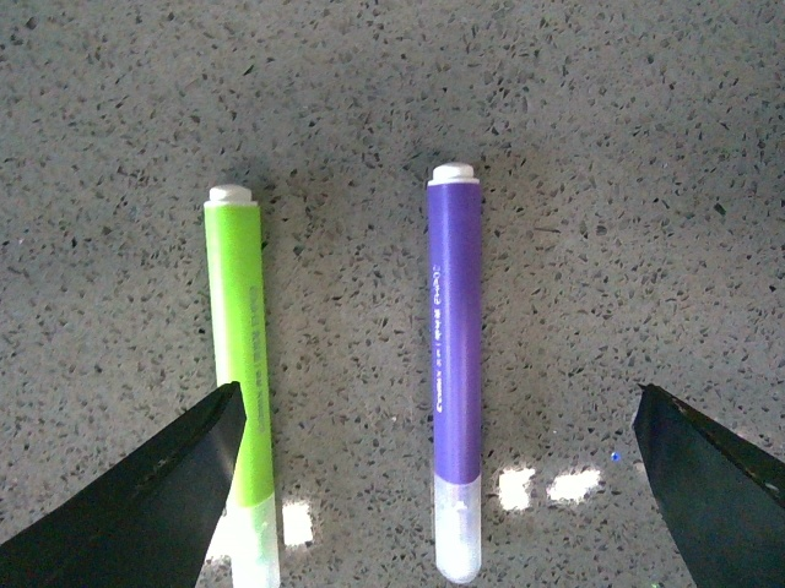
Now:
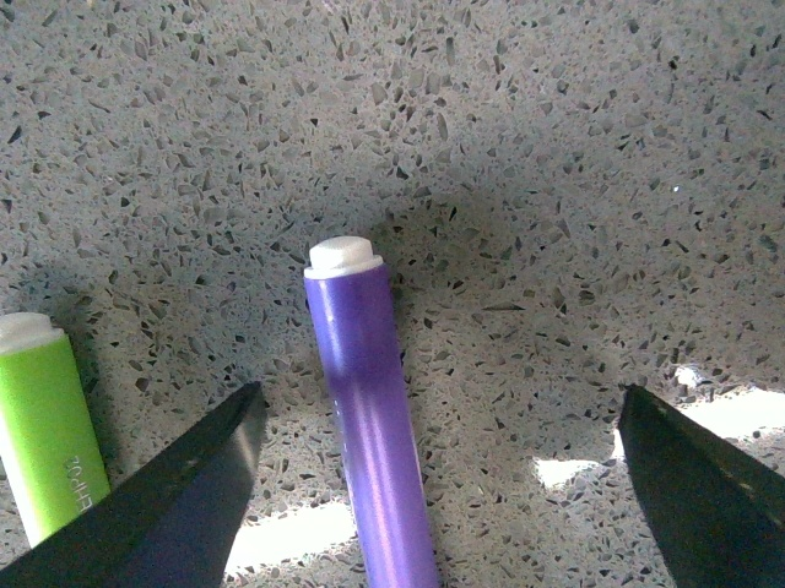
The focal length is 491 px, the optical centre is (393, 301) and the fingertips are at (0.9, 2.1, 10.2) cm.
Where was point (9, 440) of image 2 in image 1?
[219, 267]
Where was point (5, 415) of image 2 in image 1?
[220, 246]
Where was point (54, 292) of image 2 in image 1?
[251, 178]
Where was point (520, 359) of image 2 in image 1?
[554, 266]
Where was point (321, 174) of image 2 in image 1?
[443, 123]
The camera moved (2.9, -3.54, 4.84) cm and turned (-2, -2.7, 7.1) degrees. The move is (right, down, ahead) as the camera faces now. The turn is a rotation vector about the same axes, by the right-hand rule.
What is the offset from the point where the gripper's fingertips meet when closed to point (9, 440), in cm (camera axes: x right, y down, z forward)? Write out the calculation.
In image 1: (219, 267)
Lens distortion: small
Without the rotation = (219, 267) rotated by (2, 2.7, -7.1) degrees = (240, 271)
Shift in x = 240 - 9 = 231 px
Pixels from centre = 240 - 393 = -153 px
Depth = (focal length * move right - pixels from centre * move ahead) / shift = (491 * 2.9 - (-153) * 4.84) / 231 = (1423.9 - (-740.52)) / 231 = 2164.42 / 231 = 9.4 cm
Right of the camera = (x - centre x) * depth / focal length = (9 - 393) * 9.4 / 491 = -7.4 cm
Down from the camera = (y - centre y) * depth / focal length = (440 - 301) * 9.4 / 491 = 2.7 cm
Offset = (right, down, depth) - fingertips = (-7.4, 2.7, 9.4) - (0.9, 2.1, 10.2) = (-8.3, 0.6, -0.8) cm
Would the fingertips close on that exact spot? no
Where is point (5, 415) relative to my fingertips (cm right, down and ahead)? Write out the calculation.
In image 1: (220, 246)
Lens distortion: small
Without the rotation = (220, 246) rotated by (2, 2.7, -7.1) degrees = (239, 250)
Shift in x = 239 - 5 = 234 px
Pixels from centre = 239 - 393 = -154 px
Depth = (focal length * move right - pixels from centre * move ahead) / shift = (491 * 2.9 - (-154) * 4.84) / 234 = (1423.9 - (-745.36)) / 234 = 2169.26 / 234 = 9.3 cm
Right of the camera = (x - centre x) * depth / focal length = (5 - 393) * 9.3 / 491 = -7.3 cm
Down from the camera = (y - centre y) * depth / focal length = (415 - 301) * 9.3 / 491 = 2.2 cm
Offset = (right, down, depth) - fingertips = (-7.3, 2.2, 9.3) - (0.9, 2.1, 10.2) = (-8.2, 0.1, -0.9) cm
Would the fingertips close on that exact spot? no
